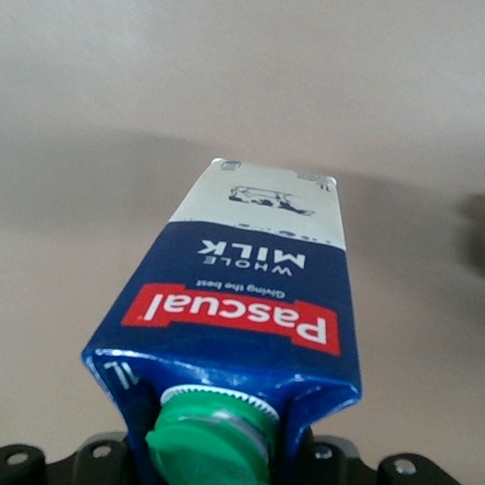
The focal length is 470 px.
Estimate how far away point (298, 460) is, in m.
0.115
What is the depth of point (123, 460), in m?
0.113
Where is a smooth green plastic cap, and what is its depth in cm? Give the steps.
Position in the image: (211, 440)
Edges: (158, 419), (268, 477)
Apparent size = √((268 - 158)² + (477 - 419)²) = 124 px
Real size ≈ 2.8 cm
Depth = focal length × real size / apparent size = 470 × 2.8 / 124 = 10.6 cm
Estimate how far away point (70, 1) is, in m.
0.408
